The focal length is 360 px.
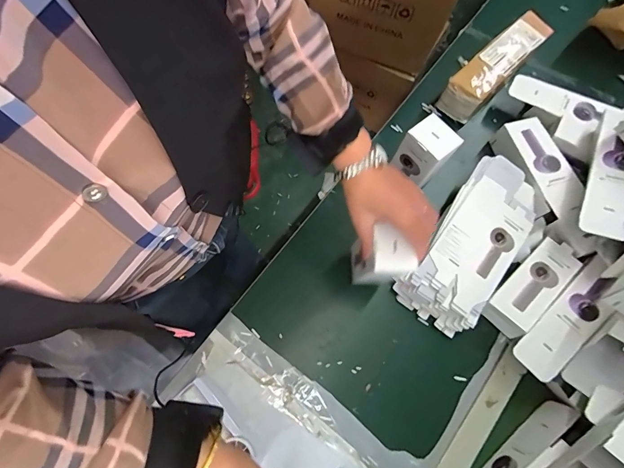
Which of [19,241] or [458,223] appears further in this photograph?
[458,223]

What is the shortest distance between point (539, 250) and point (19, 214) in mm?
734

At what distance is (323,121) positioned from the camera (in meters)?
0.426

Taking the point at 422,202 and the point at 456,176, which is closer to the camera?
the point at 422,202

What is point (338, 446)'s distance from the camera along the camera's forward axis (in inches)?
23.67

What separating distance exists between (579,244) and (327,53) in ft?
1.819

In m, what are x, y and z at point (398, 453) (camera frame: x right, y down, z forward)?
(0.130, 0.342, 0.605)

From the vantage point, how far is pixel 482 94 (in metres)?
0.742

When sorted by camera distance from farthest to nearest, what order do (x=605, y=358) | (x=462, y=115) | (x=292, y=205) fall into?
(x=292, y=205)
(x=462, y=115)
(x=605, y=358)

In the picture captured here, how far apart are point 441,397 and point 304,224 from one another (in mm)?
381

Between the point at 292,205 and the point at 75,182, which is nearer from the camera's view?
the point at 75,182

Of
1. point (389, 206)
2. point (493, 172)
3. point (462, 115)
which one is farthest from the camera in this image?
point (462, 115)

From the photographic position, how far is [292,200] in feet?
4.921

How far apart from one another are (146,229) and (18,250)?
0.067 meters

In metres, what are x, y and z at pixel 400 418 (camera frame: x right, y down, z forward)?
(0.139, 0.298, 0.627)

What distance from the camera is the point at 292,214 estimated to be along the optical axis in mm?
1490

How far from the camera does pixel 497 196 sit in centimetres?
69.4

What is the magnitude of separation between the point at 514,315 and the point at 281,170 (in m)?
1.111

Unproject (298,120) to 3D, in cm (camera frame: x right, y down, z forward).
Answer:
(-2.0, -14.1, 44.2)

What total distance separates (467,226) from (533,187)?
16.3 cm

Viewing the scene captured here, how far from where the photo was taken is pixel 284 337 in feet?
2.121

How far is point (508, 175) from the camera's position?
0.702m

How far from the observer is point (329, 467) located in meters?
0.589
